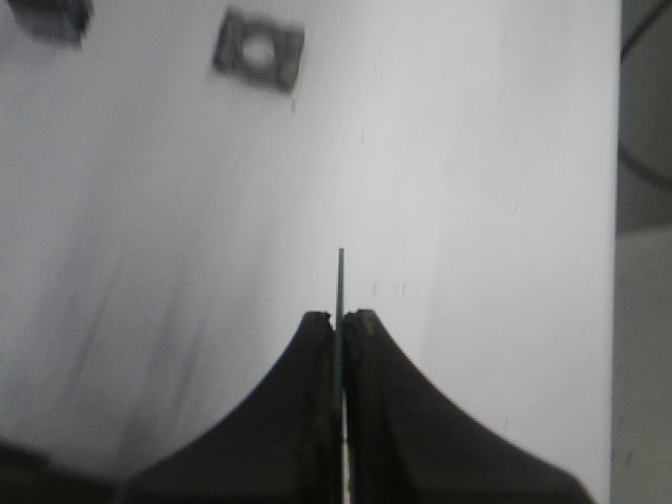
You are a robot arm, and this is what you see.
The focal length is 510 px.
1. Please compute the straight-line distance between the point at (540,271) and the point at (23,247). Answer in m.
0.298 m
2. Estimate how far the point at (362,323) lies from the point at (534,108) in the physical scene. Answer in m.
0.281 m
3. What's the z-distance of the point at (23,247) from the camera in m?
0.292 m
